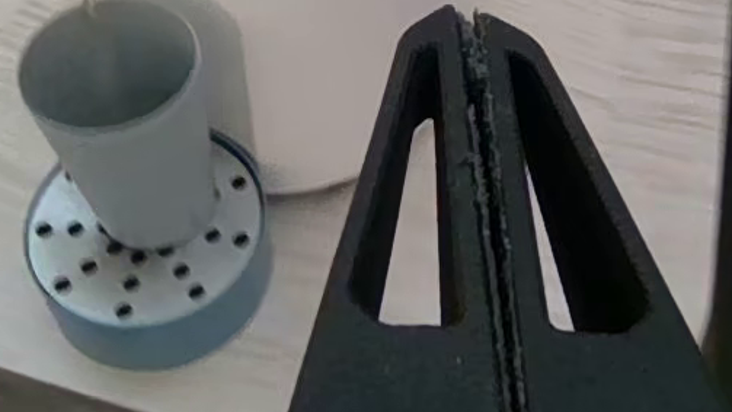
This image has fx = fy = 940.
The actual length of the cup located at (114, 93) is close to 11.8cm.
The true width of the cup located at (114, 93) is 6.7cm.
